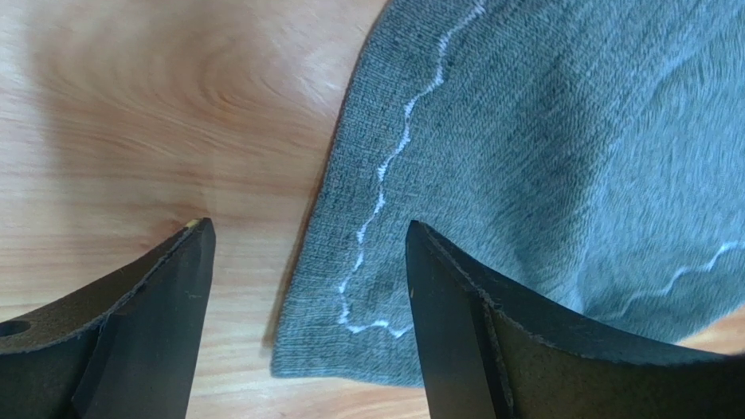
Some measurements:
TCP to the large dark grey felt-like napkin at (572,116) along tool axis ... 3.1 centimeters
